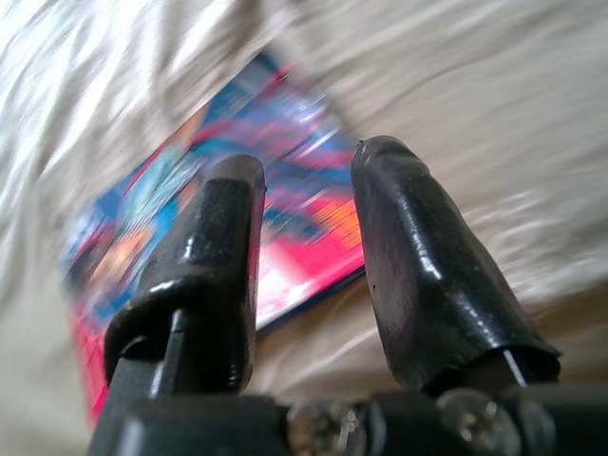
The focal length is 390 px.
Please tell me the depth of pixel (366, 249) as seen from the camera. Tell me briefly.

The distance between the lens and pixel (366, 249) is 10.2 cm.

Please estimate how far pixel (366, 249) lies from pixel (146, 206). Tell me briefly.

Pixel (366, 249) and pixel (146, 206) sit about 19.7 cm from each other.

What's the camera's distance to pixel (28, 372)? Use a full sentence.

The estimated depth of pixel (28, 372) from the camera is 26.3 cm.

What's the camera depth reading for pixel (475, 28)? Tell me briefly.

Measured from the camera, pixel (475, 28) is 20.1 cm away.

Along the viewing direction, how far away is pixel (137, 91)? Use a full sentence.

In this image, the depth of pixel (137, 91) is roughly 30.4 cm.

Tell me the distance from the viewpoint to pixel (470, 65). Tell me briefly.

The image puts pixel (470, 65) at a depth of 19.7 cm.

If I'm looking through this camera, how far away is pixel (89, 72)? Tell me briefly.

The camera depth at pixel (89, 72) is 34.9 cm.

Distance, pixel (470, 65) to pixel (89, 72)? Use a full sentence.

The real-world distance between pixel (470, 65) and pixel (89, 72) is approximately 32.6 cm.

